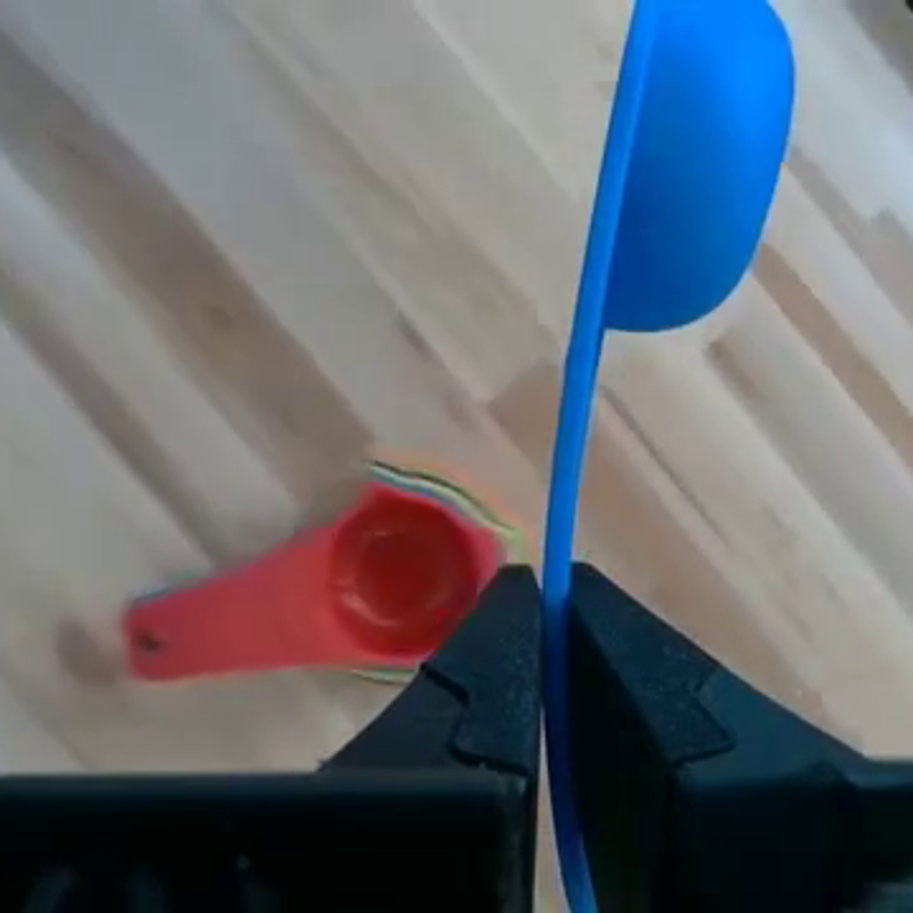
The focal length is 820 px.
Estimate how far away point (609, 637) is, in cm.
8.1
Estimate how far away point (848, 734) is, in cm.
37.7
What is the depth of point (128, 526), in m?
0.347
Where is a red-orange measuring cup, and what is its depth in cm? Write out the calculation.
Pixel: (358, 597)
Edges: (188, 676), (483, 528)
Apparent size = √((483 − 188)² + (676 − 528)²) = 330 px
Actual size ≈ 11.7 cm
Depth = focal length × actual size ÷ apparent size = 820 × 11.7 ÷ 330 = 29.1 cm
